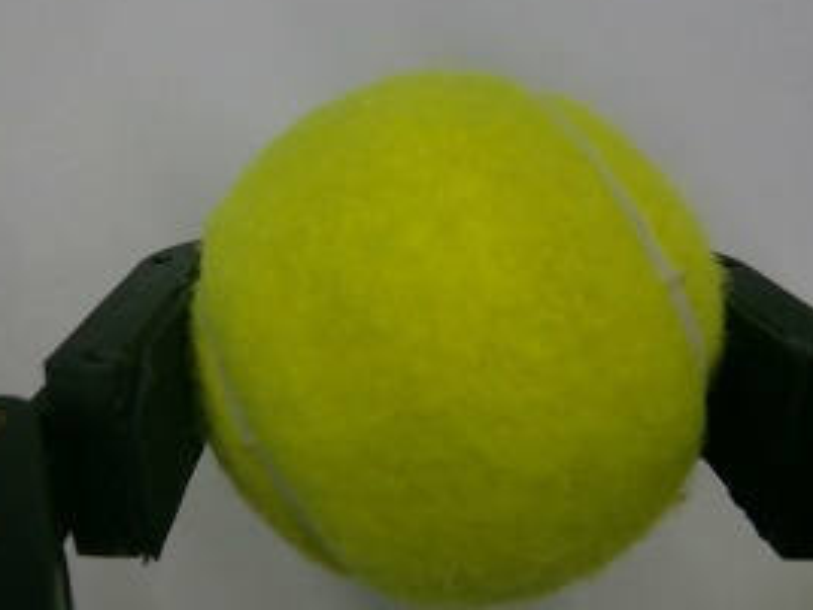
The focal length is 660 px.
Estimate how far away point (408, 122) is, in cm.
7.2
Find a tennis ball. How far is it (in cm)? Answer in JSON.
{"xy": [456, 326], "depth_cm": 6.3}
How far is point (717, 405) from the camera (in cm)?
8.4
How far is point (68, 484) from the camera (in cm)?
6.8
